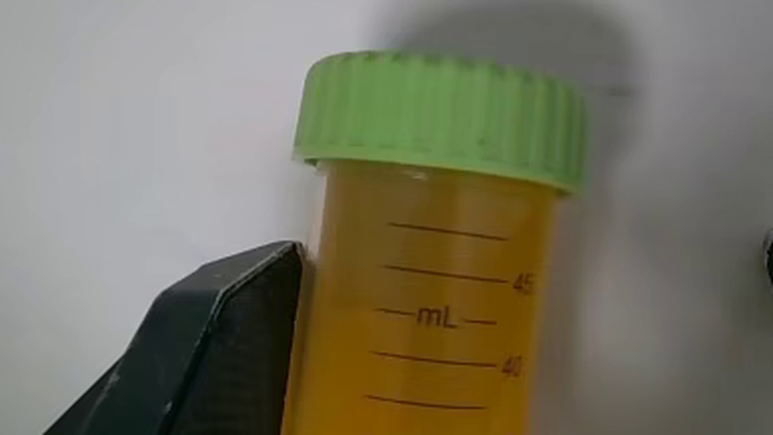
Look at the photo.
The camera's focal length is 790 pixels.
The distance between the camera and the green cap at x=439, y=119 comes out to 4 inches.
